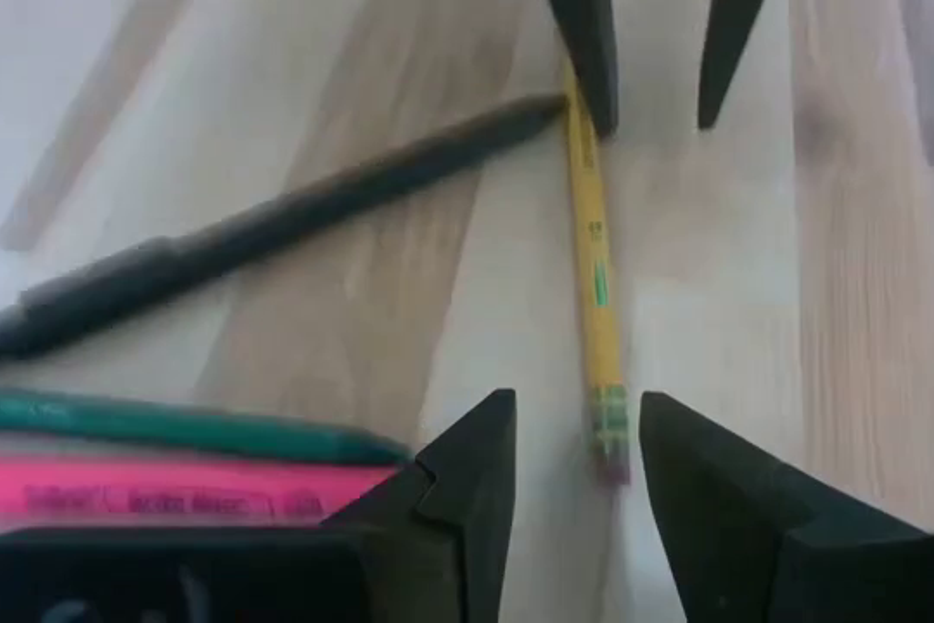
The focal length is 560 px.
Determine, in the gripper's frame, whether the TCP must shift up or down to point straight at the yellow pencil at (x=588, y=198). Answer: Up.
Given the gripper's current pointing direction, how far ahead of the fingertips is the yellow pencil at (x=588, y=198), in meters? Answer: 0.052 meters.
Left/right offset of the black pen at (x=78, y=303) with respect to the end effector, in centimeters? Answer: Left 10.2 centimeters.
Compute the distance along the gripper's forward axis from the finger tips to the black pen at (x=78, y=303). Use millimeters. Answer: 10 millimeters.
